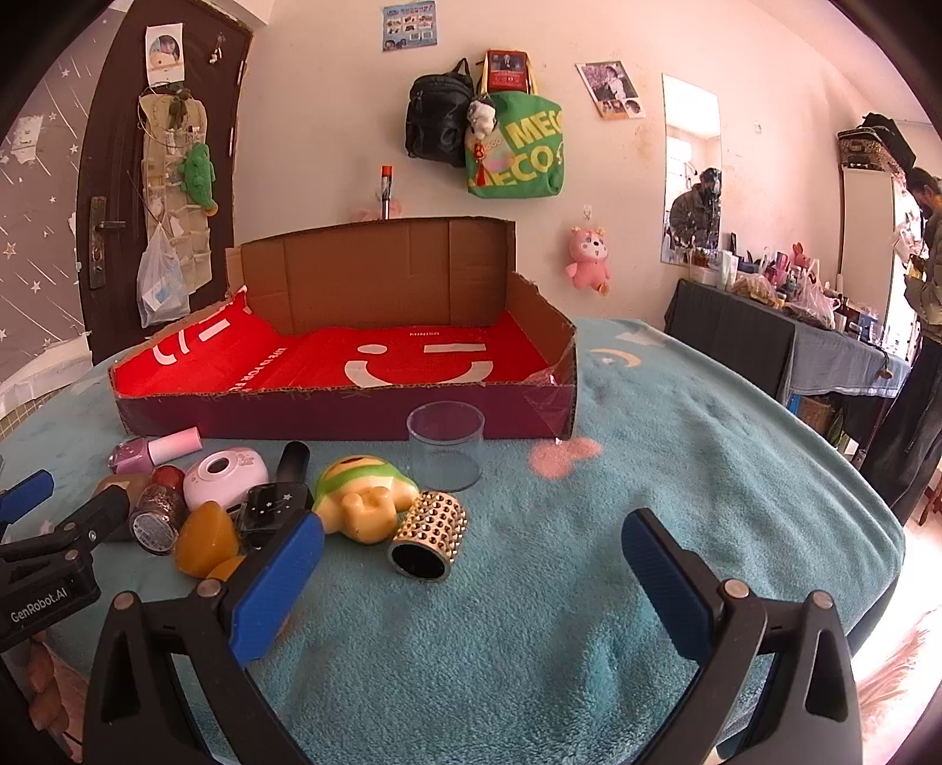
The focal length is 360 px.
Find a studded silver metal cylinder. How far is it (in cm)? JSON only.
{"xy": [443, 532], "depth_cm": 13.0}
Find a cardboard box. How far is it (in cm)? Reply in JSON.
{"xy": [417, 272], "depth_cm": 41.4}
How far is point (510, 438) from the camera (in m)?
0.228
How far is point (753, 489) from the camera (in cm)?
16.3
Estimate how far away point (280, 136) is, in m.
0.977
